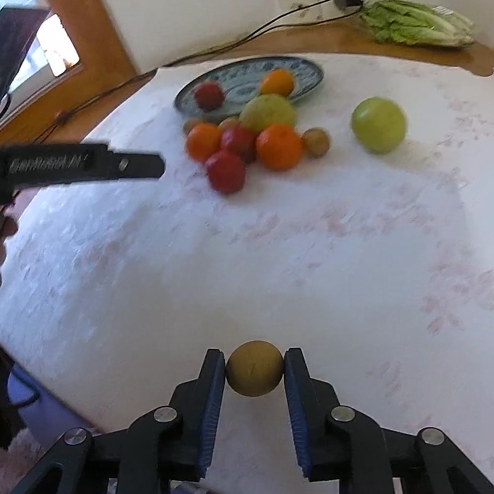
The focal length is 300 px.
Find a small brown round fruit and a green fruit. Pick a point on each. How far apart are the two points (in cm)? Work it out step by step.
Small brown round fruit: pixel (254, 370), depth ≈ 11.3 cm
Green fruit: pixel (378, 123), depth ≈ 18.5 cm
Gap across the image ≈ 17.4 cm
Depth gap = 18.5 - 11.3 = 7.2 cm
Total distance = √(gap across the image² + depth gap²) = √(17.4² + 7.2²) = 18.8 cm
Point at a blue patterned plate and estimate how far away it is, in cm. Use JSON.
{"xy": [240, 79], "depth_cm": 32.7}
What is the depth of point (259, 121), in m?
0.215
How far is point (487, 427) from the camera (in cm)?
10.3
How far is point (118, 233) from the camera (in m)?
0.231
